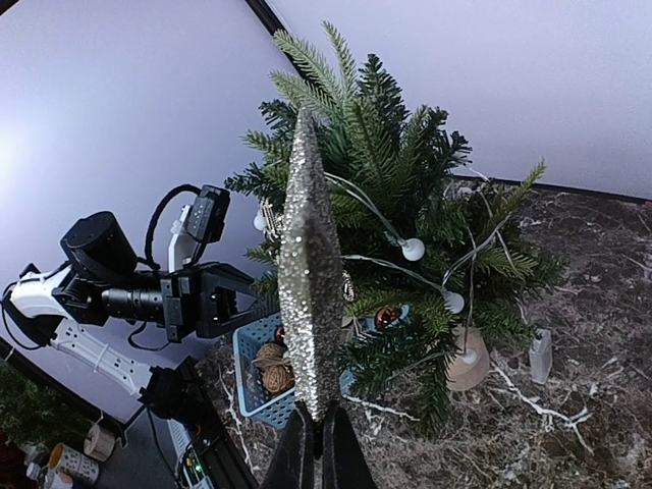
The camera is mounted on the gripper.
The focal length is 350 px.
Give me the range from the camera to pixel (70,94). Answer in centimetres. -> Close to 56.2 cm.
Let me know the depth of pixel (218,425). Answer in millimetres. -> That's 587 mm.
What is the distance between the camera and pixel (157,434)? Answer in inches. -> Depth: 26.0 in.
